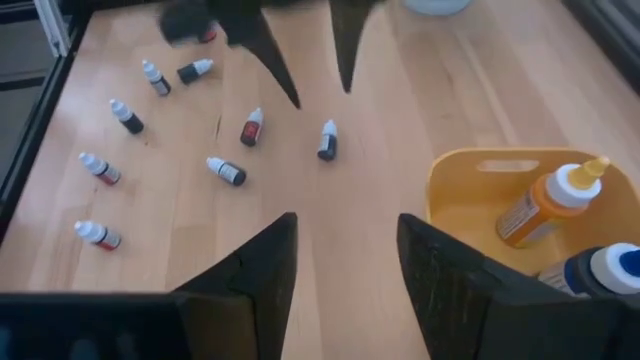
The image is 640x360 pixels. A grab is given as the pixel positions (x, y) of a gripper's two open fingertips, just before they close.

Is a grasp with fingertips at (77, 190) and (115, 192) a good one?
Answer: No

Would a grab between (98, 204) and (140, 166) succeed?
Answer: No

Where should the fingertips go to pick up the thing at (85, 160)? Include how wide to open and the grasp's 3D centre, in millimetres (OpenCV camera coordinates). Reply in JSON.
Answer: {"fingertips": [[91, 186], [119, 160]], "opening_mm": 39, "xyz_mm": [-237, -7, 357]}

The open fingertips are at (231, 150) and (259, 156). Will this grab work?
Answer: No

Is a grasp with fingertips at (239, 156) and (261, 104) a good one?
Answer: Yes

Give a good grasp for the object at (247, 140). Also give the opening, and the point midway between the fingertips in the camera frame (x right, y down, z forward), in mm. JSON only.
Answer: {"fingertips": [[240, 128], [271, 131]], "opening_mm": 38, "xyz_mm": [-74, -57, 379]}

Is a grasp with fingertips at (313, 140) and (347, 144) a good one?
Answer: Yes

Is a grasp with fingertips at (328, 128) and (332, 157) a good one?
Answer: No

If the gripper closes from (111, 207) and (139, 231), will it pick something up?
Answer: No

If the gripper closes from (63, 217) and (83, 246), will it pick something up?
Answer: No

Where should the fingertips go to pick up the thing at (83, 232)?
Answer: [[90, 256], [116, 220]]

